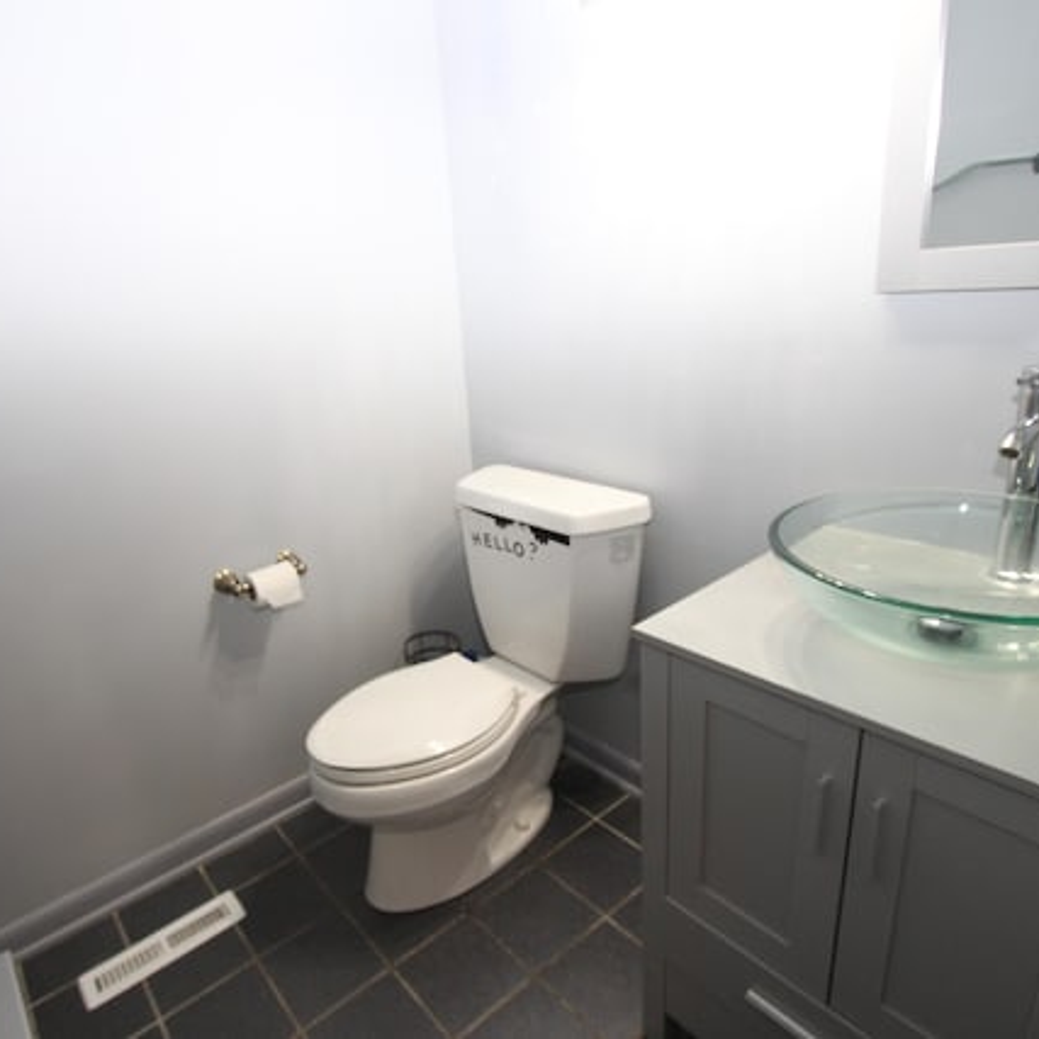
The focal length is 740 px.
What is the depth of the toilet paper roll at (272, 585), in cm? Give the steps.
Endpoints: (253, 593), (302, 577)
Physical span ≈ 11.6 cm
Apparent span = sqrt((302 - 253)^2 + (593 - 577)^2) = 52 px
Depth = focal length * physical span / apparent span = 740 * 11.6 / 52 = 165.1 cm
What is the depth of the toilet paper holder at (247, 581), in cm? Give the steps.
Endpoints: (215, 592), (306, 564)
Physical span ≈ 21.4 cm
Apparent span = sqrt((306 - 215)^2 + (592 - 564)^2) = 95 px
Depth = focal length * physical span / apparent span = 740 * 21.4 / 95 = 166.7 cm
